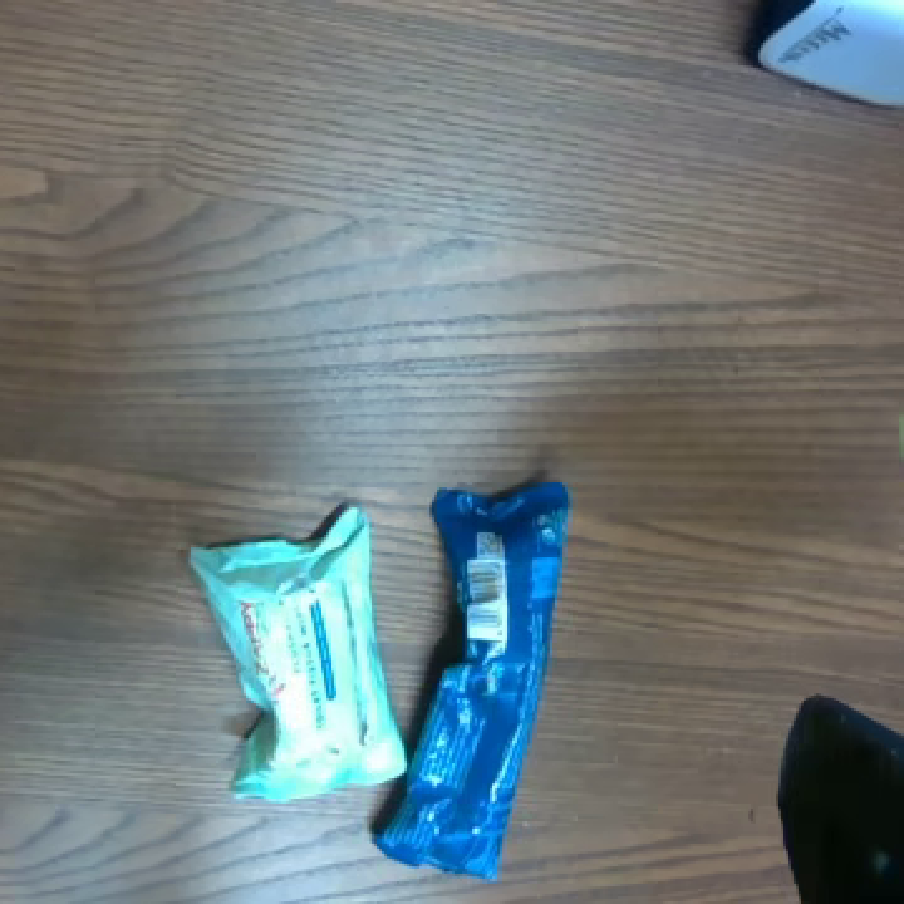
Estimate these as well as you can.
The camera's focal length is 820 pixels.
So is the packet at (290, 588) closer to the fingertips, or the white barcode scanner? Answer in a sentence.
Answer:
Of the two candidates, the packet at (290, 588) and the white barcode scanner, the one nearest the TCP is the packet.
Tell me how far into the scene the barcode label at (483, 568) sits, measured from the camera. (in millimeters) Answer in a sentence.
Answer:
In this image, the depth of the barcode label at (483, 568) is roughly 361 millimeters.
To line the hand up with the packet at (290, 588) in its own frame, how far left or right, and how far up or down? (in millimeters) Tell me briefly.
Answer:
The gripper should go 22 millimeters left and 133 millimeters down.
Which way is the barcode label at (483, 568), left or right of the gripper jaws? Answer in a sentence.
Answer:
Compared with the jaws, the barcode label at (483, 568) is off to the right.
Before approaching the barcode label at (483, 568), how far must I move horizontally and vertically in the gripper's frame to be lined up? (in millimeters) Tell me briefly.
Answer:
Move 63 millimeters right and 132 millimeters down.
